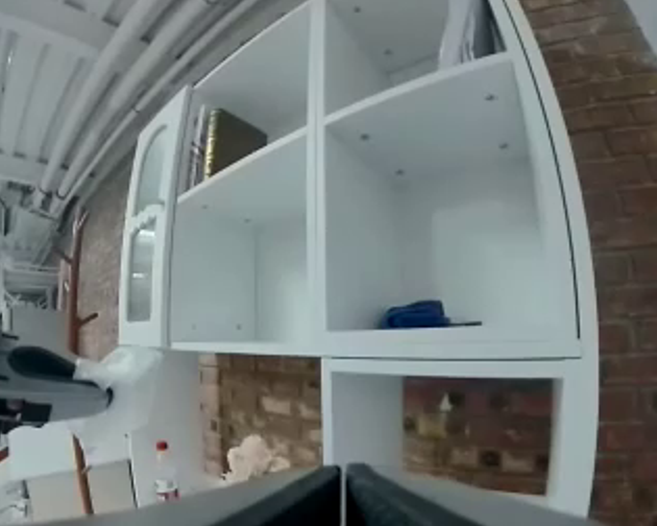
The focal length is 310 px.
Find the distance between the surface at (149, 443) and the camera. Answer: 74.2 cm.
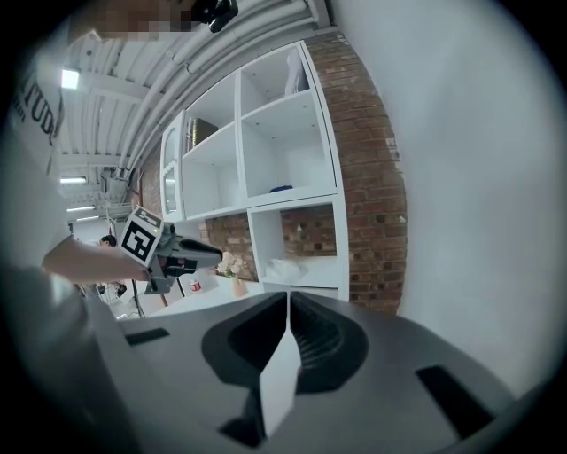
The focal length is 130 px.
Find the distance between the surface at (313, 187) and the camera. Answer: 34.1 cm.
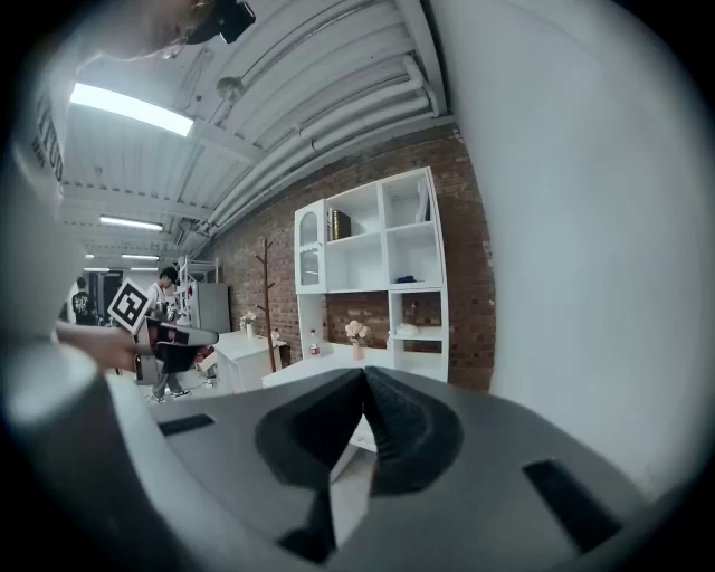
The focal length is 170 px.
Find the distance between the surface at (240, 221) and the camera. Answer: 243.1 cm.
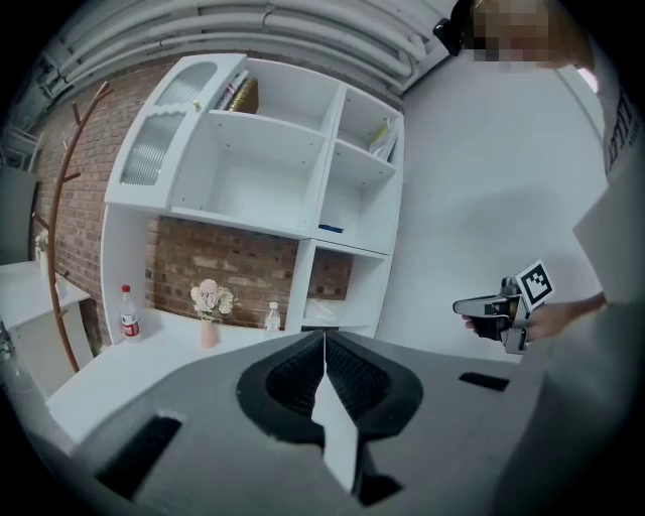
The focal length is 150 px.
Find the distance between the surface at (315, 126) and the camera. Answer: 61.0 cm.
